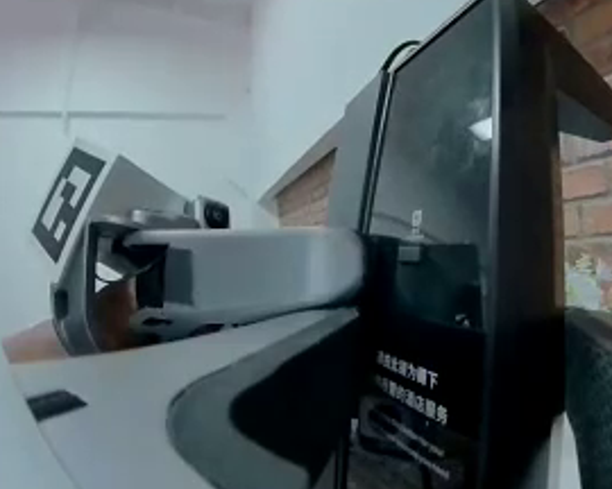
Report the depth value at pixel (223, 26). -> Estimated at 2942 millimetres.
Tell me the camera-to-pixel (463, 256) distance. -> About 95 millimetres.
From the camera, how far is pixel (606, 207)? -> That's 356 millimetres.
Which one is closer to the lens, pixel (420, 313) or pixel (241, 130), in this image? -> It's pixel (420, 313).
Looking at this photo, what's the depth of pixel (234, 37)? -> I'd say 2955 millimetres.
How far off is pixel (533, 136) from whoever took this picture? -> About 82 millimetres.
